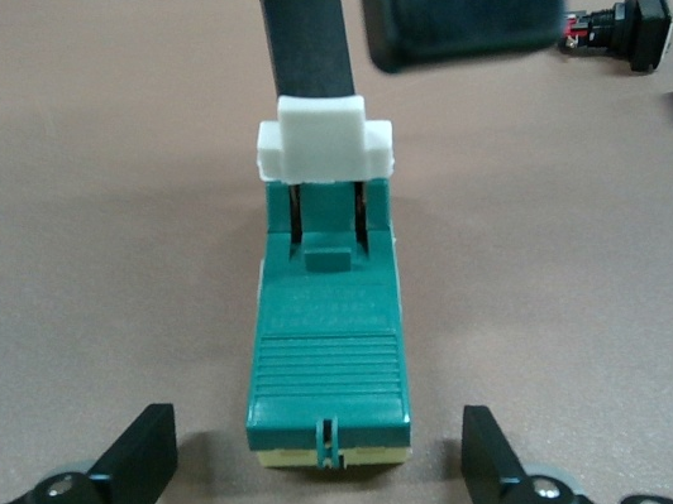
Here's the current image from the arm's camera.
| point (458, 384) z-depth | 0.162 metres. |
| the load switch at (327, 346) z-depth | 0.139 metres. |
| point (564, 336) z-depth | 0.173 metres. |
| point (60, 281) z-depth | 0.198 metres. |
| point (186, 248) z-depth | 0.208 metres. |
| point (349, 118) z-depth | 0.144 metres. |
